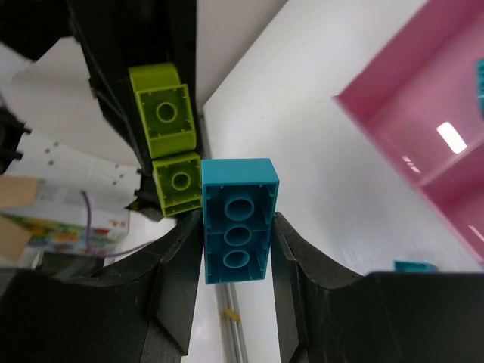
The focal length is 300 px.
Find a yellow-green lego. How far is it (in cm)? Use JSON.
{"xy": [168, 136], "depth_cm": 19.6}
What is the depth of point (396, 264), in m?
0.296
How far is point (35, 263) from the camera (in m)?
2.459
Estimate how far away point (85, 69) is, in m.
0.664
